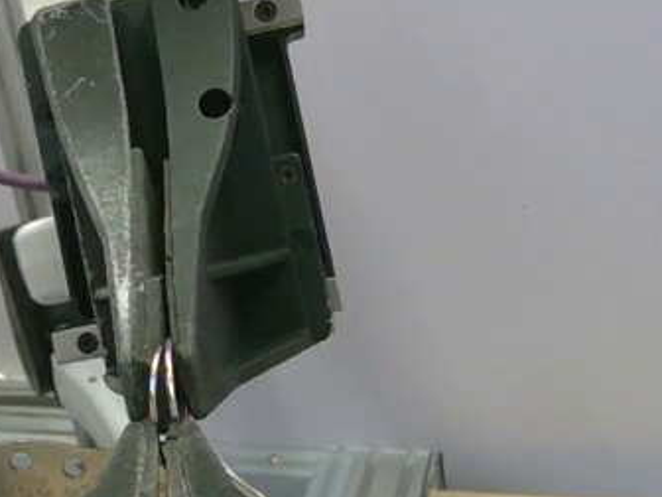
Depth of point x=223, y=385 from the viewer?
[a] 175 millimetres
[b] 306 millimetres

[a] 175 millimetres

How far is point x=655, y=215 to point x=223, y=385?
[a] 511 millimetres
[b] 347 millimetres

[a] 511 millimetres

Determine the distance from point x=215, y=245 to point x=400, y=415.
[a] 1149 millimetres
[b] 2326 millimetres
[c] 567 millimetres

[c] 567 millimetres

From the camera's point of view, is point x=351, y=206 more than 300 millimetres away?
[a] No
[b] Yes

[b] Yes

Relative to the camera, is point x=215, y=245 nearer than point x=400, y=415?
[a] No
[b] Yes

[b] Yes

